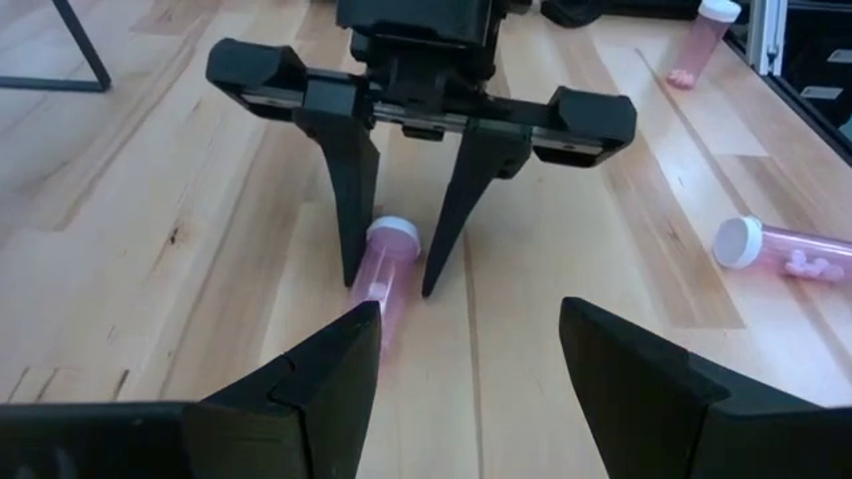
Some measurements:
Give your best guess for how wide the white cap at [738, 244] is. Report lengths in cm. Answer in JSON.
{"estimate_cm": 2.4}
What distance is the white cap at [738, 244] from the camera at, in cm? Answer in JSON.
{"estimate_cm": 21.8}
